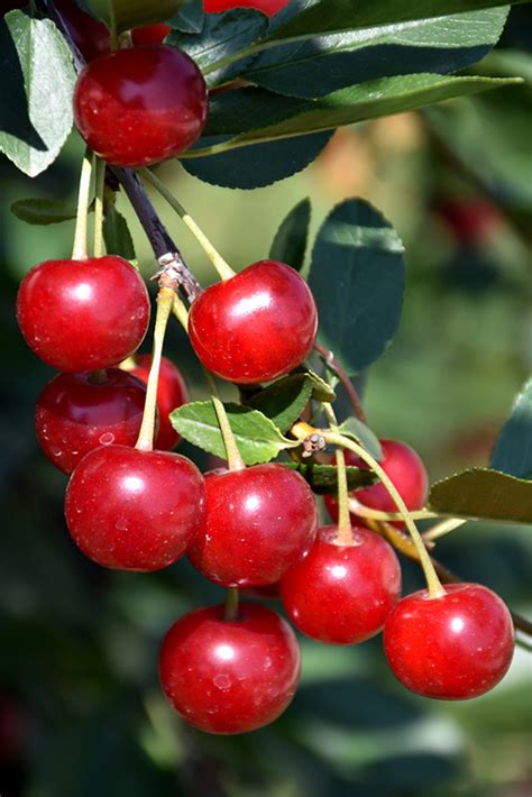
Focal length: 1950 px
the ripe cherry at (230, 668) z distance from camera (centimeters):
29.5
the cherry stem at (401, 507) length estimate (centimeters):
2.9
the ripe cherry at (230, 668) width across (centimeters):
2.1
the cherry stem at (401, 507) or the green leaf at (358, 283) in front:
cherry stem
the green cherry stem at (155, 369) depth (from camera) (centimeters):
27.3
the green leaf at (358, 283) span across (centimeters):
1.7
